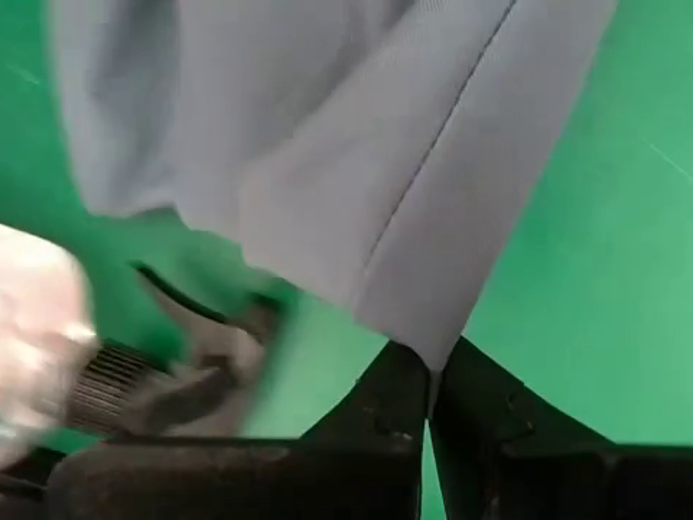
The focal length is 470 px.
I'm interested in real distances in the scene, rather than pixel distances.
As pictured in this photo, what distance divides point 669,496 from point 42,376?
18.2cm

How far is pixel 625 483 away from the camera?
0.109 feet

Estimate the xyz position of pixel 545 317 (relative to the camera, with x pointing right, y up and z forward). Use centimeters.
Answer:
(7.4, -2.1, 17.1)

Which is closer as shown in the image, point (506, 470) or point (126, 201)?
point (506, 470)

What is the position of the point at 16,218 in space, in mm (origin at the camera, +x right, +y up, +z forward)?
(-132, 16, 192)

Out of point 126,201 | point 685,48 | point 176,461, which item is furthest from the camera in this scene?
point 126,201

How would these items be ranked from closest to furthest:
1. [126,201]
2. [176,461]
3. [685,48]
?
[176,461] → [685,48] → [126,201]

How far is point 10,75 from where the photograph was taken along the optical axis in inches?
7.02

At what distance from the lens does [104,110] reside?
17.1 centimetres

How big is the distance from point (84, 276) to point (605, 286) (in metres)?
0.20

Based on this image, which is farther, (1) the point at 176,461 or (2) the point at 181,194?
(2) the point at 181,194

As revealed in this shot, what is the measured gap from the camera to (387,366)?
0.263 ft

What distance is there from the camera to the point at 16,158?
18.5 centimetres

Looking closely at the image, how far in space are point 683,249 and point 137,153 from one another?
199mm

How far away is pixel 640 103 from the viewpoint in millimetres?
150

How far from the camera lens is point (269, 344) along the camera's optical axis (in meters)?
0.17

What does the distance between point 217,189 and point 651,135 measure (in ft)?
0.49

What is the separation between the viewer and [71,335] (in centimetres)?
16.7

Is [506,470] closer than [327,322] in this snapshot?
Yes

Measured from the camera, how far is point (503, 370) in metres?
0.08

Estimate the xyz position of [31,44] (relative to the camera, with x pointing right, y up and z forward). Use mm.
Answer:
(-115, 79, 174)

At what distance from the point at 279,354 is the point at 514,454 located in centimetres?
14.3

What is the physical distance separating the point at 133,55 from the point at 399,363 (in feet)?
0.49
